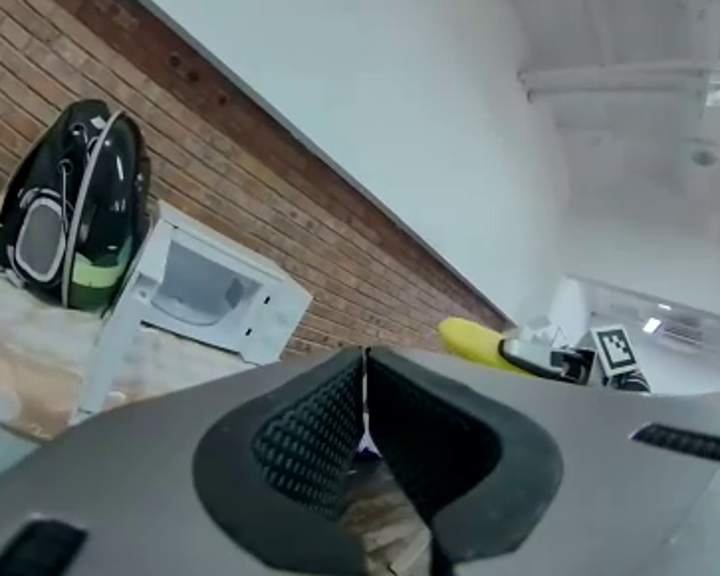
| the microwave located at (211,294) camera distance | 851 mm |
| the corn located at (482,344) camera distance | 352 mm |
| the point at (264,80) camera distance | 676 mm |
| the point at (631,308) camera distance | 4492 mm |
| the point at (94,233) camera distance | 438 mm |
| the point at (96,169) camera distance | 394 mm |
